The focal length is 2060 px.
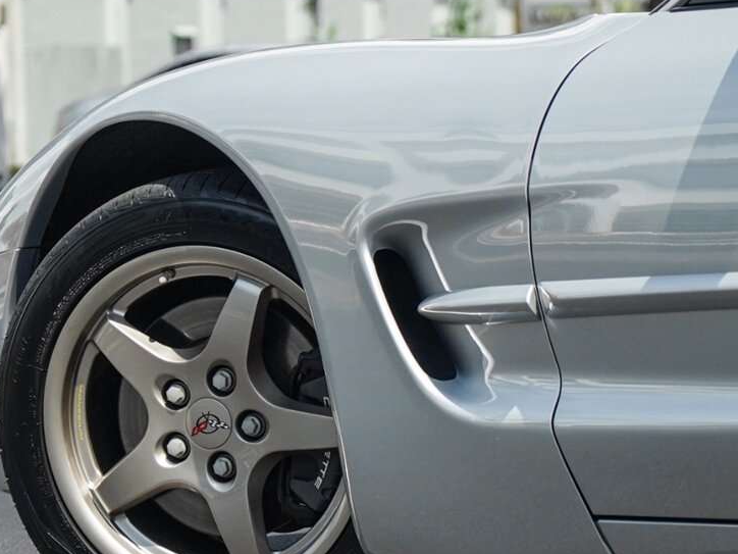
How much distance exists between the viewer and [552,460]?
10.4 ft

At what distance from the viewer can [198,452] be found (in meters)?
3.57

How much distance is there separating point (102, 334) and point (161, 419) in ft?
0.62

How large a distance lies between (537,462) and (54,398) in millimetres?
963

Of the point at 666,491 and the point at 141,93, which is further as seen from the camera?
the point at 141,93

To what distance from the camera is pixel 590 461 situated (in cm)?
313

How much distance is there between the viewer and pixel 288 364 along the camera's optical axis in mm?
3582

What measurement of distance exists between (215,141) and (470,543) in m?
0.82

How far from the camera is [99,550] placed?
12.0 feet

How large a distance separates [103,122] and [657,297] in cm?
116

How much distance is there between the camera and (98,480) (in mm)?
3672

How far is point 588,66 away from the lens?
10.5 ft

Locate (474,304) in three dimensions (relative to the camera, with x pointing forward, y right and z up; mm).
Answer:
(3197, 164, -43)

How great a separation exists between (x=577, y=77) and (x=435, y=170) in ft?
0.87

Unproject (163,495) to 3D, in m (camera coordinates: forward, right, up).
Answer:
(3.69, -0.37, -0.39)

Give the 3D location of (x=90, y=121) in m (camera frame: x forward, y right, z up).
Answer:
(3.76, -0.50, 0.28)

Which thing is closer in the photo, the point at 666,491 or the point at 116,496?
the point at 666,491

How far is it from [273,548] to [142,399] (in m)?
0.36

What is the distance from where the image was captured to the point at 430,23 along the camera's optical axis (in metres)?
49.0

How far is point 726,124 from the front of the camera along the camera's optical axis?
9.82 ft
